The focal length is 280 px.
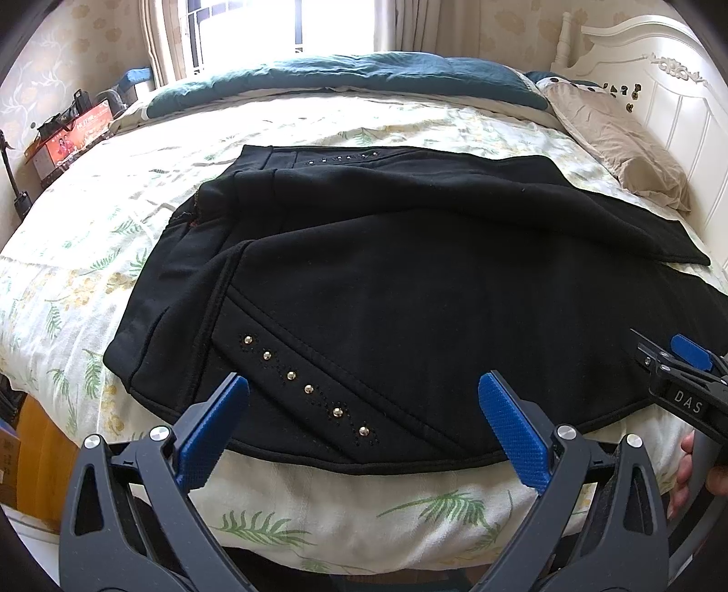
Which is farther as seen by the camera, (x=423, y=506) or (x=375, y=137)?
(x=375, y=137)

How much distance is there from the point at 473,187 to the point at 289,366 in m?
0.17

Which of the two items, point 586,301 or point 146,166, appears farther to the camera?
point 146,166

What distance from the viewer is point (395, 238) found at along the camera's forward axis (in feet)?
0.58

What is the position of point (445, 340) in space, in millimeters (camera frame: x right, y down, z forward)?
(44, 24, 147)

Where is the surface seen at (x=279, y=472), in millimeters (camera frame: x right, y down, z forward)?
(-44, 92, 120)

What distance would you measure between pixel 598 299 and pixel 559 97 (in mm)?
797

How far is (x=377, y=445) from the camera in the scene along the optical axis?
118 millimetres

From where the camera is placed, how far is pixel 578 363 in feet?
0.45

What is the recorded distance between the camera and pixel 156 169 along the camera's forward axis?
0.33 metres

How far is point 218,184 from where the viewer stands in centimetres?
20.0

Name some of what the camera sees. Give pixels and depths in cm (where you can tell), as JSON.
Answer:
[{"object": "bed", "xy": [136, 192], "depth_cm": 28.6}, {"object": "red box", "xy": [73, 137]}]

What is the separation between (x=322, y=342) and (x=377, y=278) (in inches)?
1.95

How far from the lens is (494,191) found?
0.585 feet

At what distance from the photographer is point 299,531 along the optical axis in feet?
0.35

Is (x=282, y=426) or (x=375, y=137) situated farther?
(x=375, y=137)

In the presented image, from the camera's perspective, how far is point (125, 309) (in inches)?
6.24

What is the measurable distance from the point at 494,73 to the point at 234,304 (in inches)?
35.85
